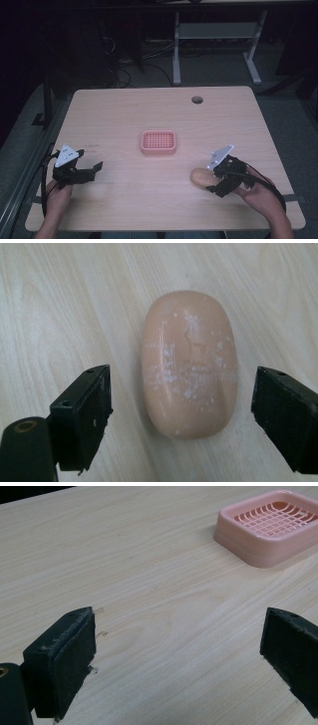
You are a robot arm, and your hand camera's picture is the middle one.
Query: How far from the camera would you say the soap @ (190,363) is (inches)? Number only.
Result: 4.9
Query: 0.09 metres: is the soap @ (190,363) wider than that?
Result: No
